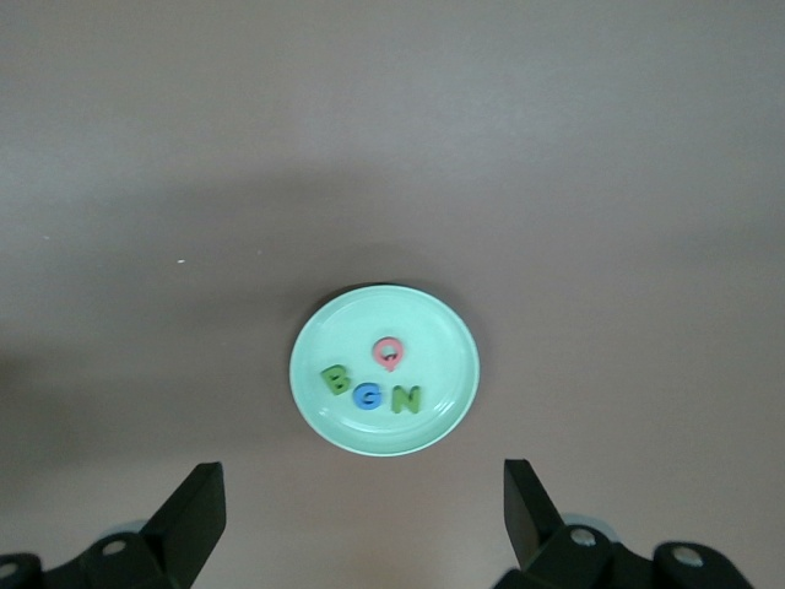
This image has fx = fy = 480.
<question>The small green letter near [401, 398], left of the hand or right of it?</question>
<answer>right</answer>
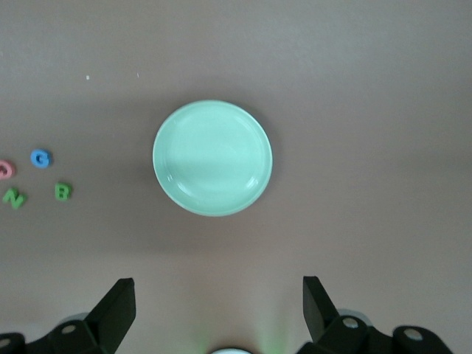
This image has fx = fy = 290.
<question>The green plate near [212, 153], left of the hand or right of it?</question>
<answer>left</answer>
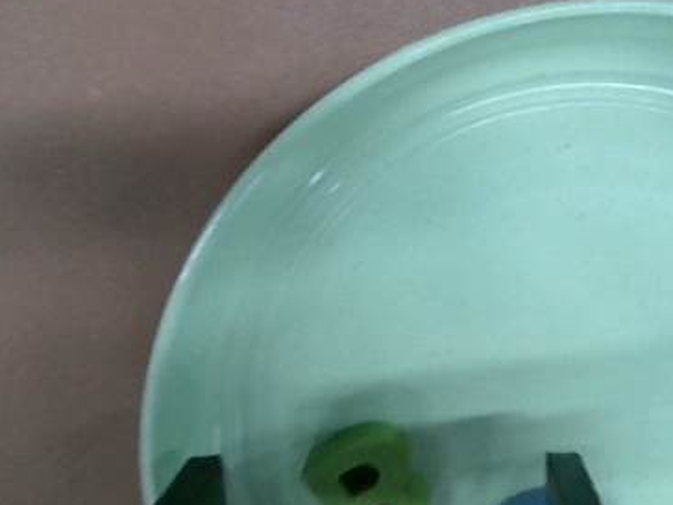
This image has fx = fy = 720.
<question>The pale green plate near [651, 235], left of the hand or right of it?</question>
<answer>right</answer>
